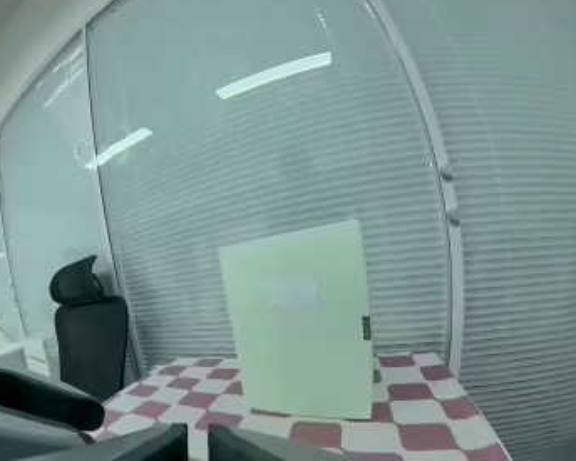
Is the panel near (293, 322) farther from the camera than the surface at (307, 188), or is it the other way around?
The surface at (307, 188)
